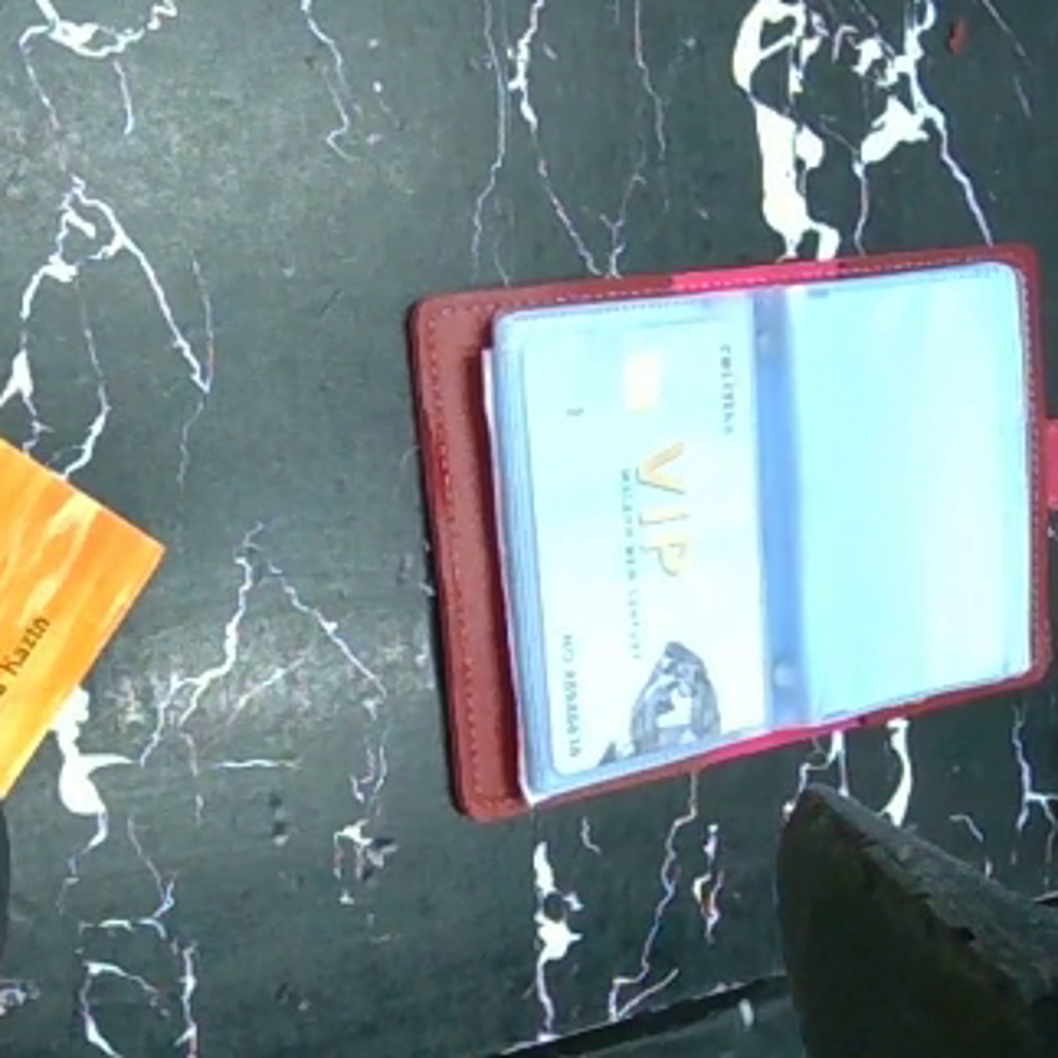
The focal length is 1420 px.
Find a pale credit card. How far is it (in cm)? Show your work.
Position in the image: (633, 371)
Opposite edges: (622, 306), (652, 757)
Size in the image = sqrt((652 - 622)^2 + (757 - 306)^2) = 452 px
Real size: about 9.1 cm
Depth = focal length * real size / size in the image = 1420 * 9.1 / 452 = 28.6 cm
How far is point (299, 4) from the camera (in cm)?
25.1
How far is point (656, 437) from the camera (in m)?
0.283
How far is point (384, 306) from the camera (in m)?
0.266
